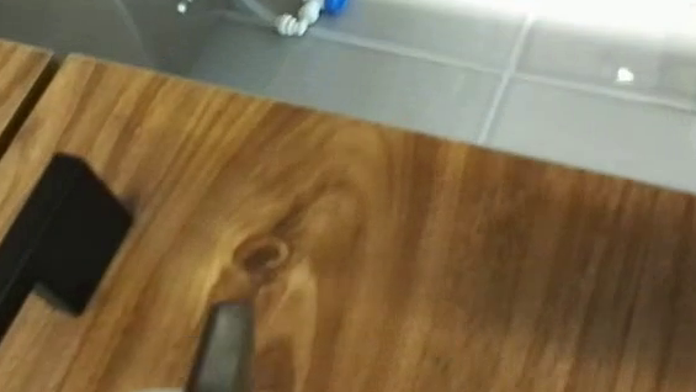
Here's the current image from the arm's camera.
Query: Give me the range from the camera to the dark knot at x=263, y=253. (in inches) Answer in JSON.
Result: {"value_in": 10.0}
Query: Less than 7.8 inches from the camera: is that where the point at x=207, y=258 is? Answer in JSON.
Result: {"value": false}
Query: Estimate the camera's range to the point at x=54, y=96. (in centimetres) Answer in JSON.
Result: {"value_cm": 30.0}
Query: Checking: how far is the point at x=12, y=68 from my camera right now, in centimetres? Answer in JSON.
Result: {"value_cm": 31.0}
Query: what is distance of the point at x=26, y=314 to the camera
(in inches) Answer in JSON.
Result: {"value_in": 10.1}
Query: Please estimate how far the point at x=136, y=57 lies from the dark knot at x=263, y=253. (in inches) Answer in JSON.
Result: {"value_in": 16.4}
